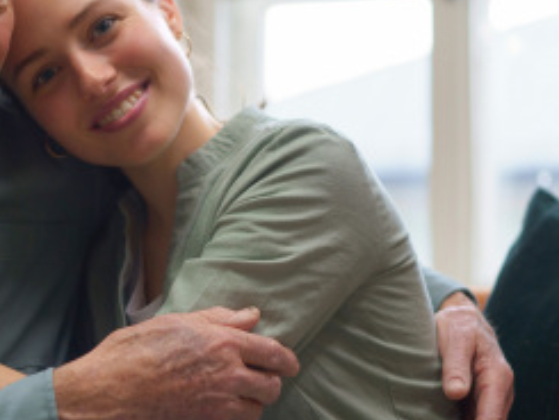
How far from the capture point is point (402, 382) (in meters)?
1.41

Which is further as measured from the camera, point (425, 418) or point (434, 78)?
point (434, 78)

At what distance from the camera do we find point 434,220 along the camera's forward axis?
2.74m

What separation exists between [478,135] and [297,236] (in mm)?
1495

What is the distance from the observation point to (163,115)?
4.80 ft

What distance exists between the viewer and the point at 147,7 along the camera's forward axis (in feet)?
5.02

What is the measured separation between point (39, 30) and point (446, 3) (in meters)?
1.43

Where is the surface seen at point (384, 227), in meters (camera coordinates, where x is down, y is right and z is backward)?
(0.02, 0.11, -1.40)

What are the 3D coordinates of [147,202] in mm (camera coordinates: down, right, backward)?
(-9, -154, -1581)

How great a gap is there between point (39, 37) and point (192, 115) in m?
0.19

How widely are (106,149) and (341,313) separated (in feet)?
1.02

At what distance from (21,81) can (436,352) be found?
1.79 feet

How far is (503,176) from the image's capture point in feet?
9.12

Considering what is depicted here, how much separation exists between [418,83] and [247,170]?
150cm

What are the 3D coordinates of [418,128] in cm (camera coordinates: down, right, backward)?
(-17, 29, -285)

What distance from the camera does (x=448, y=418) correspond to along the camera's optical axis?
144cm

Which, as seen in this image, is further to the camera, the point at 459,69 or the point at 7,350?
the point at 459,69

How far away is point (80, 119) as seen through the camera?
1.46m

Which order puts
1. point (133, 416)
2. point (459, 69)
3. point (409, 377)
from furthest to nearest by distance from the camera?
point (459, 69) > point (409, 377) > point (133, 416)

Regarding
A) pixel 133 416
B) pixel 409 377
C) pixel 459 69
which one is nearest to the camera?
pixel 133 416

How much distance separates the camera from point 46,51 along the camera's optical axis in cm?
147

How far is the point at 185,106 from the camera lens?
4.92ft

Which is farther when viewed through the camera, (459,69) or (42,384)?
(459,69)
